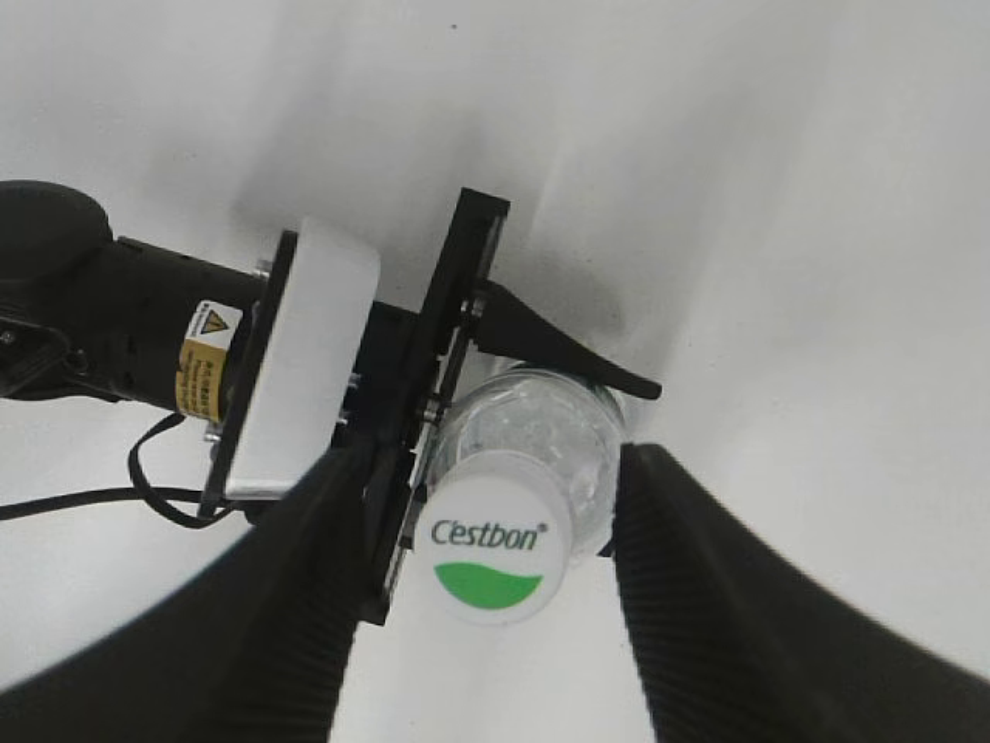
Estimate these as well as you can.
<question>Suppose a drawer is sized exactly for the green leaf logo. Could the white cap at x=492, y=527 go in it?
[A] no
[B] yes</question>
<answer>A</answer>
<question>For a close-range photo scan at the same distance, which of the white cap at x=492, y=527 or the green leaf logo would take fewer shots to cover completely?
[A] the white cap
[B] the green leaf logo</question>
<answer>B</answer>
